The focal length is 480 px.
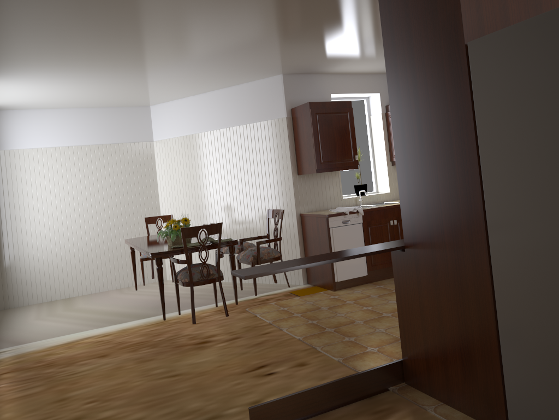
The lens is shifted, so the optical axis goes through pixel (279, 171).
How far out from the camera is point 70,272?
6240 millimetres

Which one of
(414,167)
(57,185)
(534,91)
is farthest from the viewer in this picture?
(57,185)

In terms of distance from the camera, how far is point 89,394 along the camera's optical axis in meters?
3.09

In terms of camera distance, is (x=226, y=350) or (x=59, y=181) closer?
(x=226, y=350)

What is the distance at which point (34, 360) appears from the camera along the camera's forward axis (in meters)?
3.86

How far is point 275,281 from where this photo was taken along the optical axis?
484cm

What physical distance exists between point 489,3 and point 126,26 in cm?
244

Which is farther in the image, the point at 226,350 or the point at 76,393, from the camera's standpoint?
the point at 226,350

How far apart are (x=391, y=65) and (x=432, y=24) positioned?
0.35 metres

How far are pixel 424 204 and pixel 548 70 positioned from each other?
90 cm

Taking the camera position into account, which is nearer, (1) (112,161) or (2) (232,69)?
(2) (232,69)

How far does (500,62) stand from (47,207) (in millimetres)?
5771

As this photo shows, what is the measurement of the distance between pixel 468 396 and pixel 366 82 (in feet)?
14.4

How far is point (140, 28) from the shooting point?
11.7ft

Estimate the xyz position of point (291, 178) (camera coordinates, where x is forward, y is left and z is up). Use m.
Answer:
(5.60, -0.14, -0.08)

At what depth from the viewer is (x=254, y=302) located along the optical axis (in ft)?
16.4

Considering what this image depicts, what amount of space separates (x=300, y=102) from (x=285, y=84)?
0.27 meters

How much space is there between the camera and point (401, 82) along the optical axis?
2.56m

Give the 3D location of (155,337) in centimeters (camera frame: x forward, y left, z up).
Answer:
(414, 106, -142)

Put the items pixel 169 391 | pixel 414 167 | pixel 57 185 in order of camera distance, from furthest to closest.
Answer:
pixel 57 185
pixel 169 391
pixel 414 167

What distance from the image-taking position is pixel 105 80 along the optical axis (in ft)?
16.5

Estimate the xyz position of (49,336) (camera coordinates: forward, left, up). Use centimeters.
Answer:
(451, 215, -154)

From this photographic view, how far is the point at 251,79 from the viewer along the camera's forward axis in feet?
18.7
